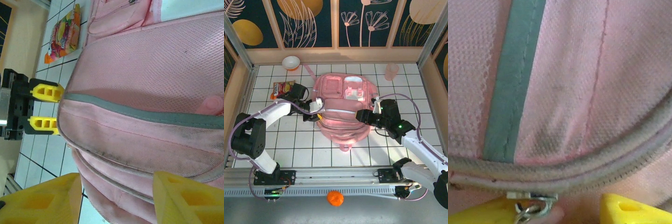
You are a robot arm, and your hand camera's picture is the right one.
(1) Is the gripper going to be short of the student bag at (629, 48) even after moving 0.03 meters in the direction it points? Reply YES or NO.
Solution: NO.
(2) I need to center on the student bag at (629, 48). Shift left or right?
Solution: I'd say right.
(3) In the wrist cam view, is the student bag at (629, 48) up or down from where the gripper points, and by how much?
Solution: I'd say 0.052 meters up.
